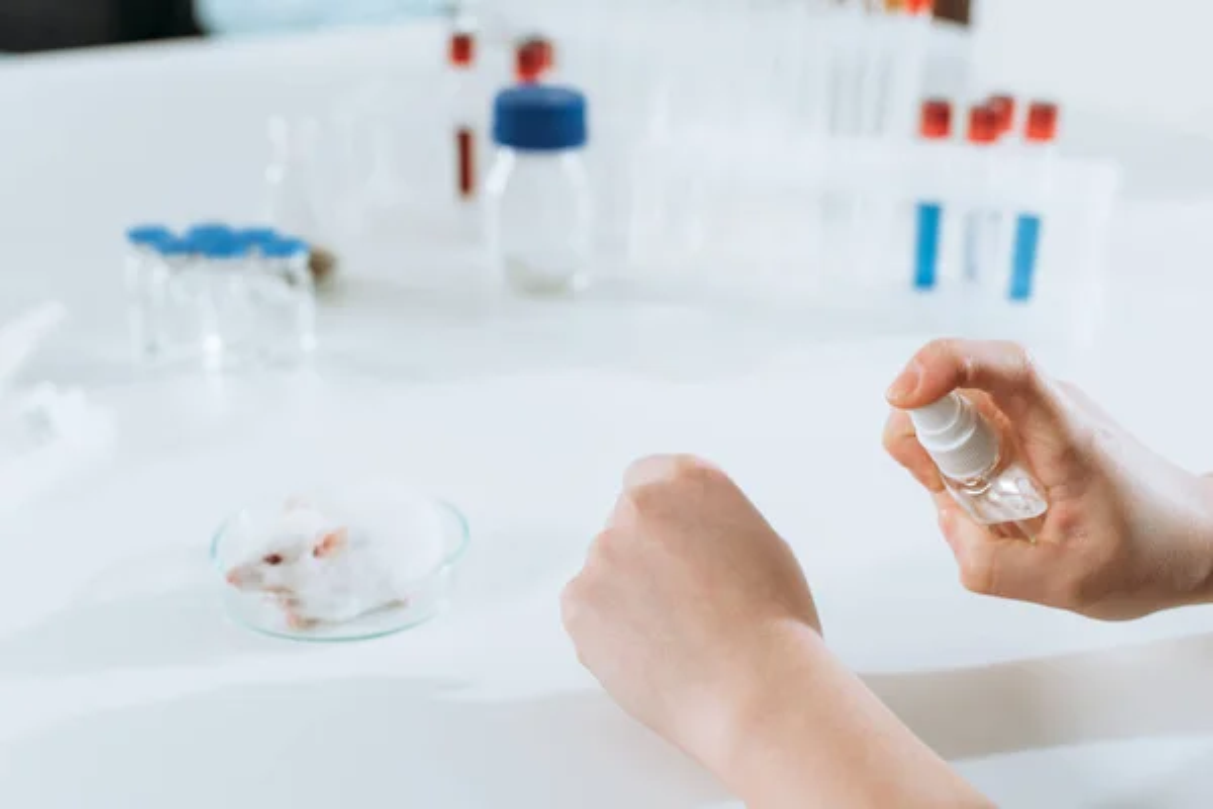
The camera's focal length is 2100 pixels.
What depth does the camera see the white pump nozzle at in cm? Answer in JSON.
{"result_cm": 76.3}
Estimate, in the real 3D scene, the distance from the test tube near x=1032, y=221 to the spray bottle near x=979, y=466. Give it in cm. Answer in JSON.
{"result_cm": 34.6}
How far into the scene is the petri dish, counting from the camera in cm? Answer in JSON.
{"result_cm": 84.7}
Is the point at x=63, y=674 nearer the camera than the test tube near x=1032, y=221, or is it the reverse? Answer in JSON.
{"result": "point at x=63, y=674"}
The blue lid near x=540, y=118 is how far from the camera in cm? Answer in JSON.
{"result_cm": 108.1}
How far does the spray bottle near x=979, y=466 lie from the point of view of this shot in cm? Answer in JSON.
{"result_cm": 77.2}
